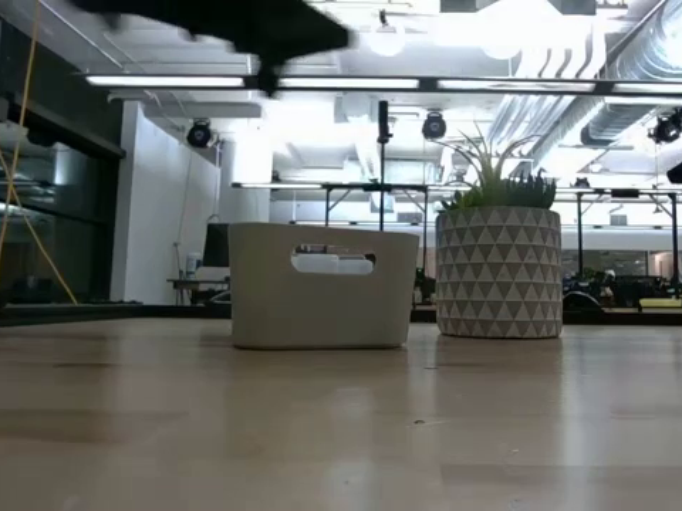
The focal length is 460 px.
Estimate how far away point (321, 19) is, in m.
0.386
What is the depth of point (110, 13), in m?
0.392
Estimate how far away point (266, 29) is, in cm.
37.3
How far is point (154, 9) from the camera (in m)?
0.388
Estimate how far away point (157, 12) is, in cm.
39.0
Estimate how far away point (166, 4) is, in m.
0.381
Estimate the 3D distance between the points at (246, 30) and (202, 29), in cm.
3.8
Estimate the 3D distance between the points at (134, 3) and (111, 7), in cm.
2.2
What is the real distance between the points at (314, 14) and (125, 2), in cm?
16.1
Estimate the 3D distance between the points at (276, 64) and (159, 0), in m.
0.100
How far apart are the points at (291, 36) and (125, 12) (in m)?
0.159
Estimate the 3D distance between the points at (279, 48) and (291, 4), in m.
0.037
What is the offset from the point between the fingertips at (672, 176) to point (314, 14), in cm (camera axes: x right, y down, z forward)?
-34.5, -12.0, -8.4
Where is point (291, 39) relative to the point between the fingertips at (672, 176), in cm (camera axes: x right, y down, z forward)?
-36.5, -10.1, -8.2
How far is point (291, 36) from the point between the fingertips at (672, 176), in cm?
38.7
